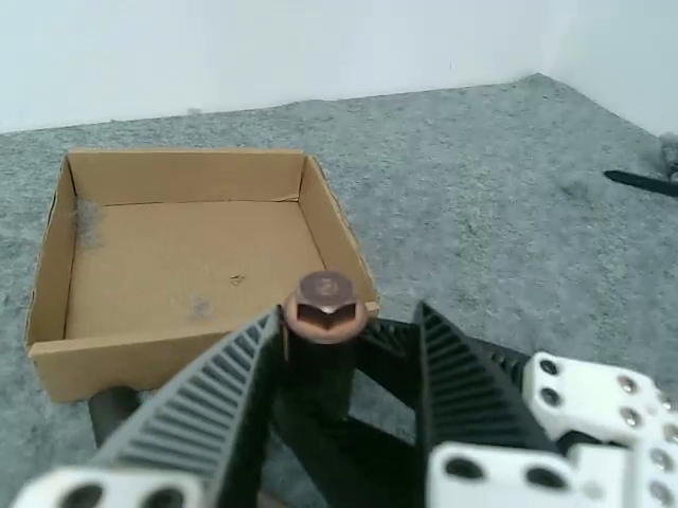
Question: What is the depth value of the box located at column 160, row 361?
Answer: It's roughly 8.7 in from the lens.

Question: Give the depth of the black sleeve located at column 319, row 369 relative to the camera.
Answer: It's 5.0 in away.

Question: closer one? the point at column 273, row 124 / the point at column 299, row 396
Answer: That would be the point at column 299, row 396.

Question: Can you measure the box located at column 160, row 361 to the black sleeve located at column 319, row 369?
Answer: Around 4.8 in.

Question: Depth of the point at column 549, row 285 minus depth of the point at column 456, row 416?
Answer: 10.4 in behind.

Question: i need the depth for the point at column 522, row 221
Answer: Depth: 15.9 in.

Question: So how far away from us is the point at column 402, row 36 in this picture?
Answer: It's 20.3 in away.

